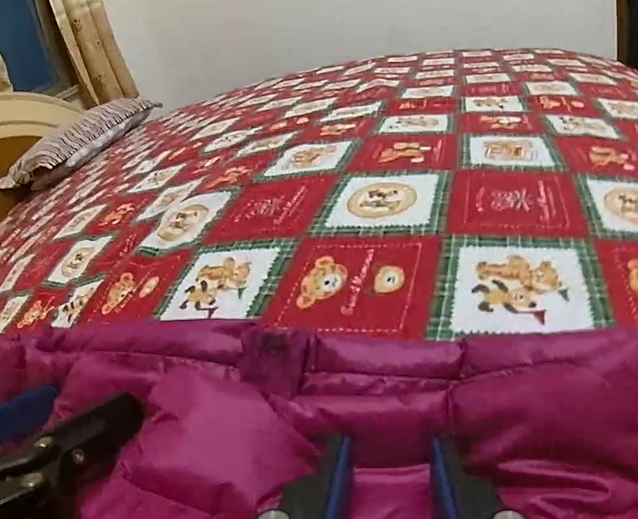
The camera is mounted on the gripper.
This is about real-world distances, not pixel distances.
The distance of the spot at (627, 249) from the spot at (72, 178) is about 1.267 metres.
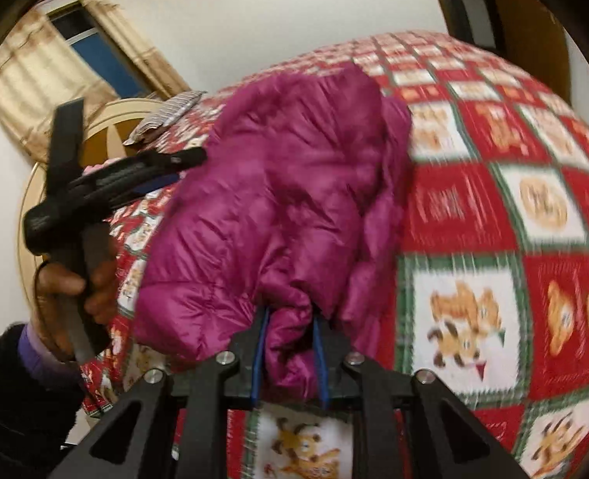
The distance of the spot at (132, 96) from the spot at (111, 370) is about 2.084 metres.
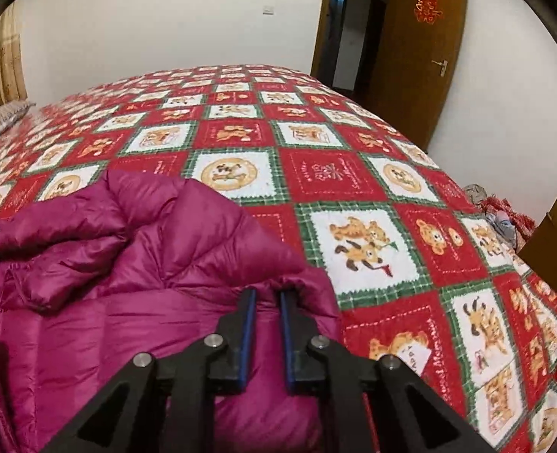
The distance of the spot at (112, 178) from the spot at (337, 71) is about 4.096 metres.
